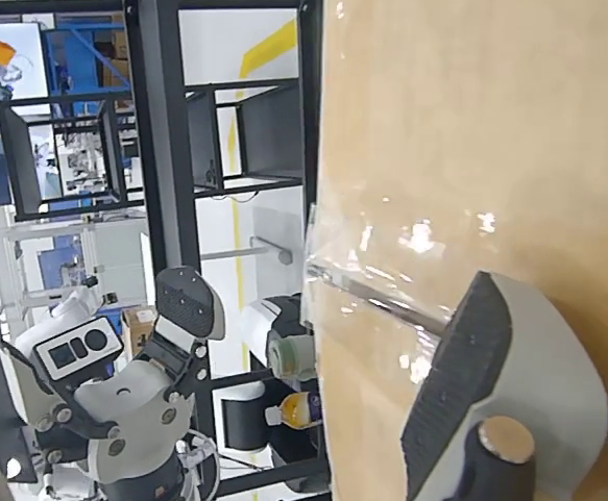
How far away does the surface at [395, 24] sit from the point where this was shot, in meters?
~0.145 m.
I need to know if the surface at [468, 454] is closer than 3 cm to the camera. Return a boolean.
False
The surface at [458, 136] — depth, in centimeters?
~13.1 cm.
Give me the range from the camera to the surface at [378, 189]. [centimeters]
~16.5 cm.
